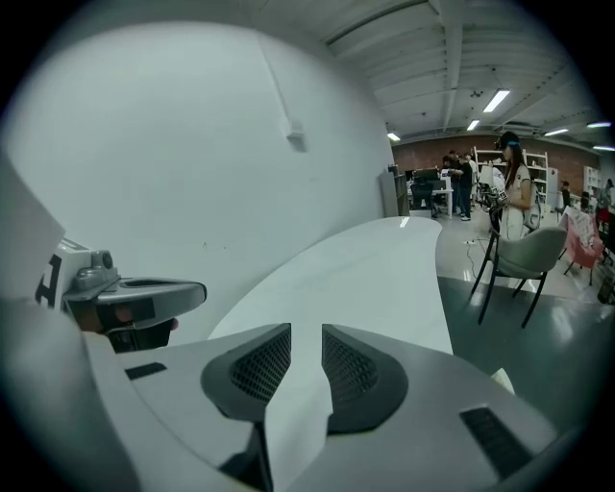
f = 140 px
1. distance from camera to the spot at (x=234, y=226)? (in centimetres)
Looks like 48.1 cm.
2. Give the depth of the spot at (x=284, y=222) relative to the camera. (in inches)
Approximately 24.5 in.
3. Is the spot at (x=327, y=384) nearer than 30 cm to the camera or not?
yes
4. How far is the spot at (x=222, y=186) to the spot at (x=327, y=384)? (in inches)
My estimate is 23.3 in.
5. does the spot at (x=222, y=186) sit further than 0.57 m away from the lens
no
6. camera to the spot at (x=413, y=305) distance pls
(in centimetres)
I'd estimate 26.7 cm.
